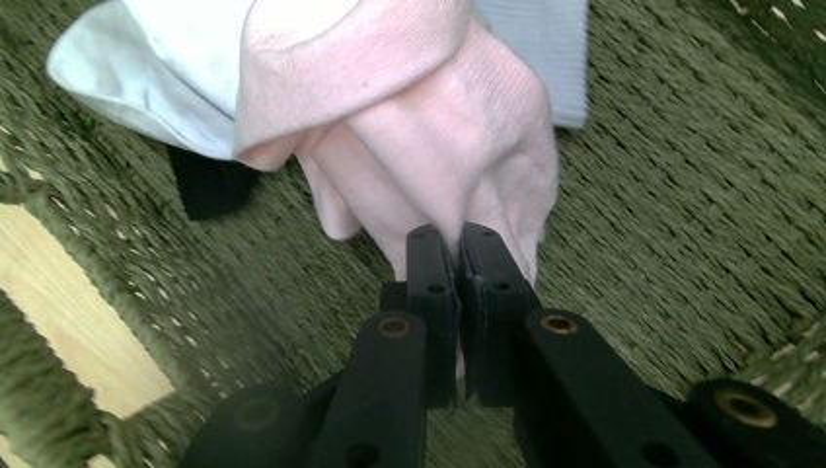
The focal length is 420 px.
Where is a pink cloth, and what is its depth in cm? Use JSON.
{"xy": [390, 94], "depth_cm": 10.9}
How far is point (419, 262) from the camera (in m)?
0.092
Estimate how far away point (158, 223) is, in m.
0.194
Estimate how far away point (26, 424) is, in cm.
8.9
